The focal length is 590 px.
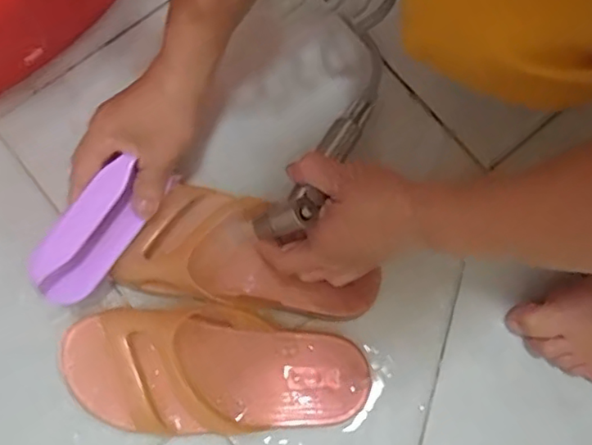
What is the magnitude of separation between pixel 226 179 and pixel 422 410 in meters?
0.246

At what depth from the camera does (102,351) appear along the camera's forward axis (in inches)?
17.63

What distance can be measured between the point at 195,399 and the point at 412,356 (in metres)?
0.173

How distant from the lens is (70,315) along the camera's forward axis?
46.3 cm

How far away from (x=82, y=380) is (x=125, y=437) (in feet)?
0.178

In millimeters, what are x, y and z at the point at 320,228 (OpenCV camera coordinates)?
(17, 4, 411)

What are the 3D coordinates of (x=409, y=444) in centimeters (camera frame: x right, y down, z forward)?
(8.8, 17.1, 45.3)

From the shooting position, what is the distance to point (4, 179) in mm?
484

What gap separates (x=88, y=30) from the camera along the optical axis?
525 mm

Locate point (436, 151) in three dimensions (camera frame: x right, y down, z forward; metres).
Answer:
(0.123, -0.062, 0.514)

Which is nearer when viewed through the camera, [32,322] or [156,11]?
[32,322]

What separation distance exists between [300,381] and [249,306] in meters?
0.070

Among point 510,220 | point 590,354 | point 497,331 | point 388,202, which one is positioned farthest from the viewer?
point 497,331

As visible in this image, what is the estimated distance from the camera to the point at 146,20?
52.7 centimetres

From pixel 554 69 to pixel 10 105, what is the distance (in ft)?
1.422

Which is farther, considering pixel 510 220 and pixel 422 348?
pixel 422 348

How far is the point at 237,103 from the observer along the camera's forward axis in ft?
1.677

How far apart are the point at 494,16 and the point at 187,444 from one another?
36.3 centimetres

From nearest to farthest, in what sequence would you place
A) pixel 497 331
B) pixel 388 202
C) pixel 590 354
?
pixel 388 202, pixel 590 354, pixel 497 331

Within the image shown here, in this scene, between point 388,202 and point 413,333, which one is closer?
point 388,202

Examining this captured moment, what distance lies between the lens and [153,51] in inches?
20.50

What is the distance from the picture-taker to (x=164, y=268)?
43.8cm

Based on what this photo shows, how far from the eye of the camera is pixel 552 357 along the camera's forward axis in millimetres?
453
